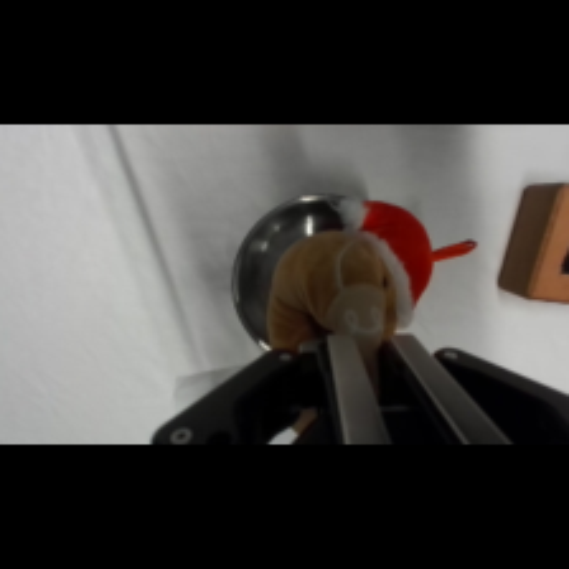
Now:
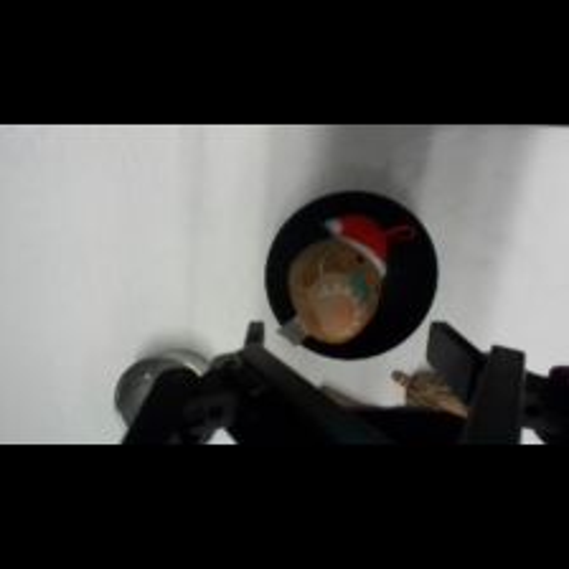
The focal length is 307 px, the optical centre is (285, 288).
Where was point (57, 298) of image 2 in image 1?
[81, 205]
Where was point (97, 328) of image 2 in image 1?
[160, 231]
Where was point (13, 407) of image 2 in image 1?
[84, 399]
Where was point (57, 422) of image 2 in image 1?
[152, 397]
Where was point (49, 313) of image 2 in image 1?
[79, 235]
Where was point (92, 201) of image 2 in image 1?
out of view
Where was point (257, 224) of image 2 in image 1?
out of view
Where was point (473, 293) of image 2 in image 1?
out of view
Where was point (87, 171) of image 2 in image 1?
out of view
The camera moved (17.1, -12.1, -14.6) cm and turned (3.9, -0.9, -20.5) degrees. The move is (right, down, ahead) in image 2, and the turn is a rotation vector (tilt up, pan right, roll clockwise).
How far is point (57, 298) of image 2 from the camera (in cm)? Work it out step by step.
In image 1: (81, 205)
Lens distortion: small
Without the rotation = (81, 205) rotated by (-3.9, 0.9, 20.5) degrees = (129, 165)
Parallax in y = 165 - 298 = -133 px
Pixels from centre = 165 - 288 = -123 px
Depth = (focal length * move down - pixels from centre * move ahead) / parallax = (307 * (-12.1) - (-123) * (-14.6)) / (-133) = (-3714.7 - 1795.8) / (-133) = -5510.5 / (-133) = 41.4 cm
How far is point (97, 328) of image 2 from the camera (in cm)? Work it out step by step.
In image 1: (160, 231)
Lens distortion: small
Without the rotation = (160, 231) rotated by (-3.9, 0.9, 20.5) degrees = (191, 214)
Parallax in y = 214 - 328 = -114 px
Pixels from centre = 214 - 288 = -74 px
Depth = (focal length * move down - pixels from centre * move ahead) / parallax = (307 * (-12.1) - (-74) * (-14.6)) / (-114) = (-3714.7 - 1080.4) / (-114) = -4795.1 / (-114) = 42.1 cm
